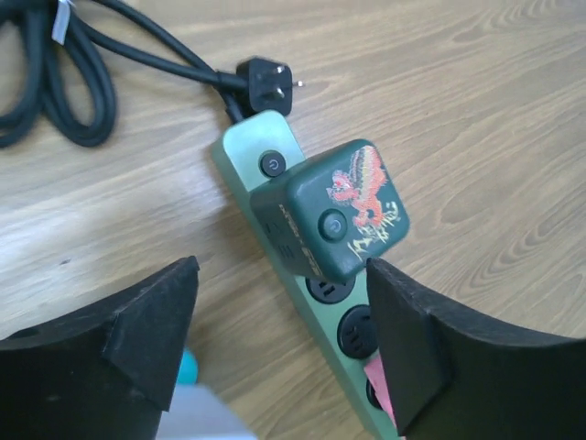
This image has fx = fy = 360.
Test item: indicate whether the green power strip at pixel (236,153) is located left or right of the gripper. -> left
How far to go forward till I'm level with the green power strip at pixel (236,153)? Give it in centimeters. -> 8.4 cm
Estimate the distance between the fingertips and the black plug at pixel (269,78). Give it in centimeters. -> 13.1 cm
